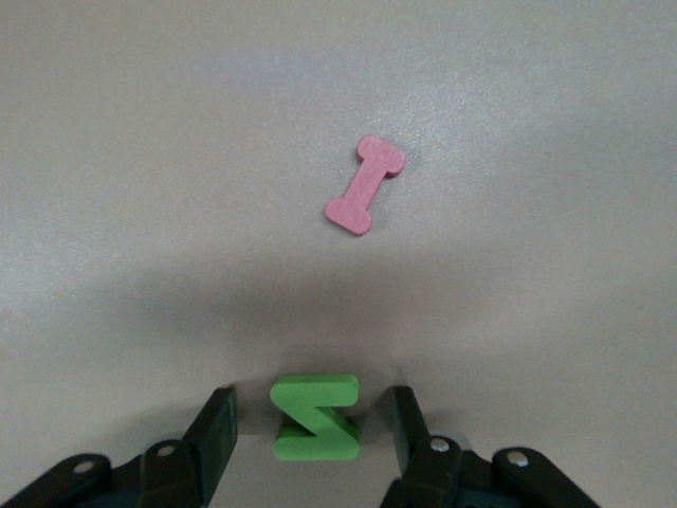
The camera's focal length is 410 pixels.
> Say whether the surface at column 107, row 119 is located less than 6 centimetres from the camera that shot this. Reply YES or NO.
NO.
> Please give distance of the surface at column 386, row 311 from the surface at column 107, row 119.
12.2 centimetres.
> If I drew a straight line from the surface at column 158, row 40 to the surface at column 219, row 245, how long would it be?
7.5 centimetres.
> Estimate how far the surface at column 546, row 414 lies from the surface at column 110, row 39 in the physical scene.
20.8 centimetres.
